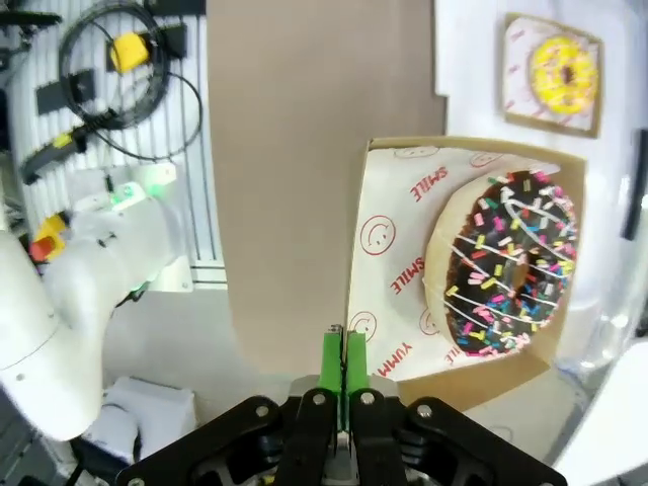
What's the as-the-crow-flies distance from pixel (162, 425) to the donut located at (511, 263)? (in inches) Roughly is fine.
74 inches

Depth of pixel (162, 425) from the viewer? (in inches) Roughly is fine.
61 inches

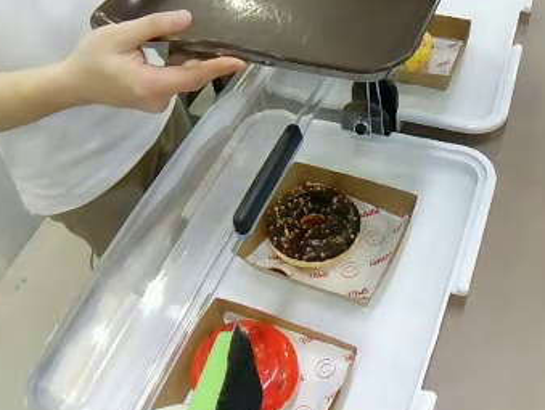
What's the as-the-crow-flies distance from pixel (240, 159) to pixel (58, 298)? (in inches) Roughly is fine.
50 inches

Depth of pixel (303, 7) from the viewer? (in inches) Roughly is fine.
19 inches

